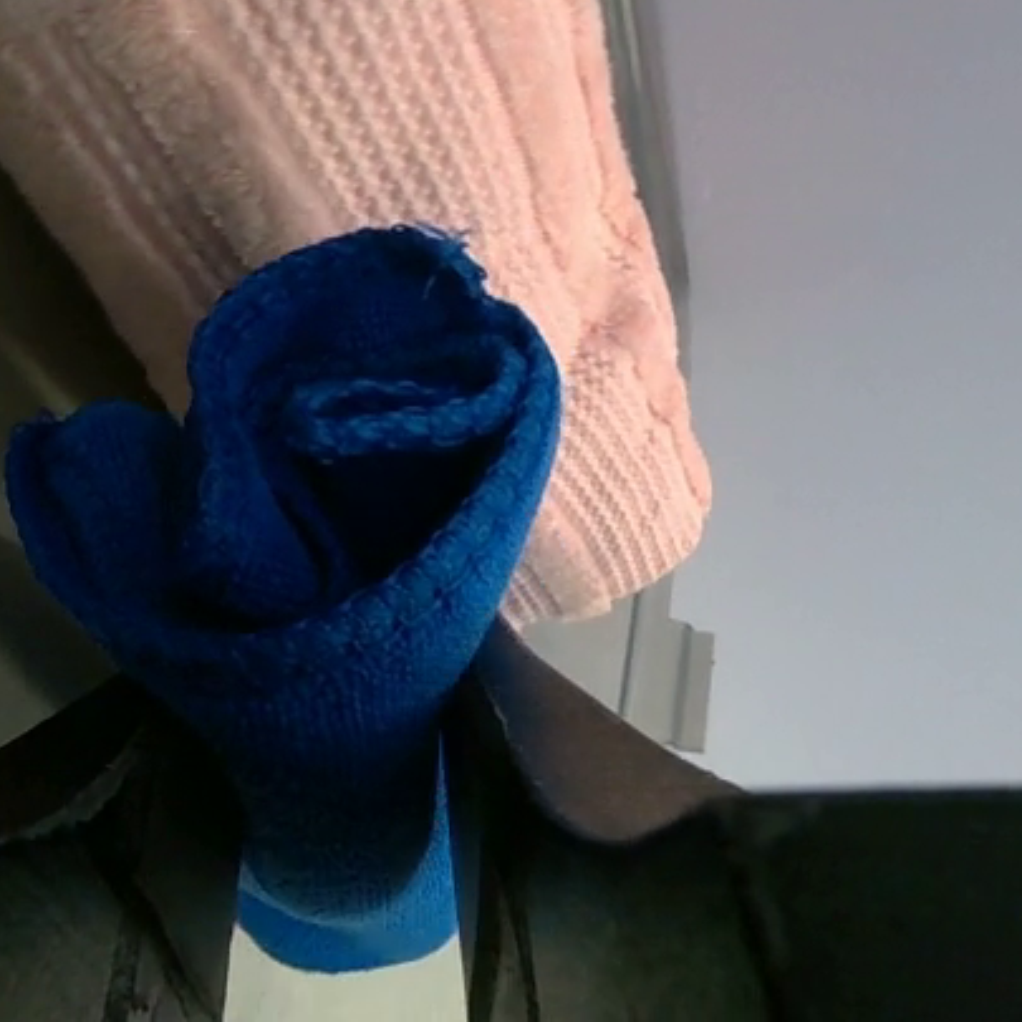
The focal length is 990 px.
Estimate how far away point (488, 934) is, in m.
0.100
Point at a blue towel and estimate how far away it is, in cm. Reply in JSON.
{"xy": [291, 556], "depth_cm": 8.9}
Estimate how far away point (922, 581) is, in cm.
35.3
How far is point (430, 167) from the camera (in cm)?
13.6
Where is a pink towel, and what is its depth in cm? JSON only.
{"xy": [263, 36], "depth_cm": 11.5}
